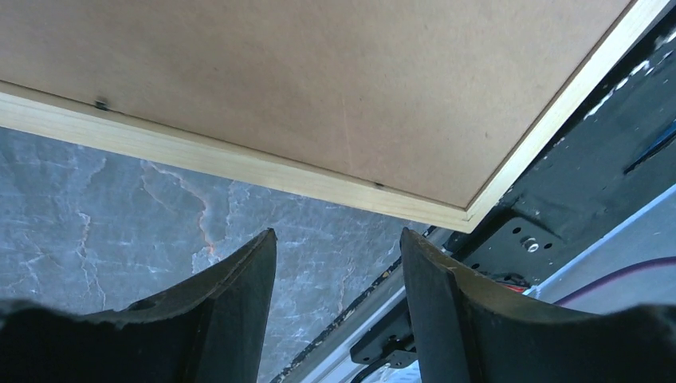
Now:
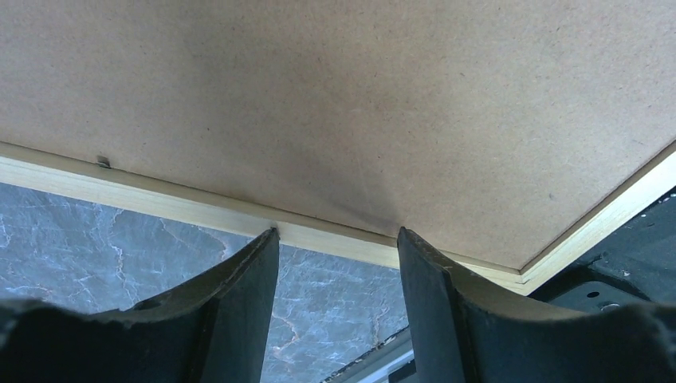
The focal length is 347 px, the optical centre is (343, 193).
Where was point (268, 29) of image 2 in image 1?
out of view
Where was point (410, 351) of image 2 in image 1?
[369, 318]
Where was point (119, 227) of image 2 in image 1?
[93, 189]
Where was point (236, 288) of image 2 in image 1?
on the gripper
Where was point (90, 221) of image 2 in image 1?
[60, 182]
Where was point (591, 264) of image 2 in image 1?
[513, 205]
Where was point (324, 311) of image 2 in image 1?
[295, 277]
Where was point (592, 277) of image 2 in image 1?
[515, 214]
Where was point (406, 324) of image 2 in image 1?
[368, 284]
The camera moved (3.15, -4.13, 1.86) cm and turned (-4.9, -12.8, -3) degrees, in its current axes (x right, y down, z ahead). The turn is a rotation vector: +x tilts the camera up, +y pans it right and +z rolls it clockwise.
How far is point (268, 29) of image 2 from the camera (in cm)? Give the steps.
Match in image 1: out of view, so can't triangulate
Depth ~ 10.0 cm
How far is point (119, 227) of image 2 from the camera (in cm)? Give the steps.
Match in image 1: (93, 189)
Lens distortion: small
Corrected for the turn = (93, 189) rotated by (4.9, 12.8, 3) degrees = (196, 152)
Disparity in x = 196 - 119 = 77 px
Pixels from centre = 196 - 343 = -147 px
Depth = (focal length * move right - pixels from centre * move ahead) / disparity = (347 * 3.15 - (-147) * 1.86) / 77 = (1093.05 - (-273.42)) / 77 = 1366.47 / 77 = 17.7 cm
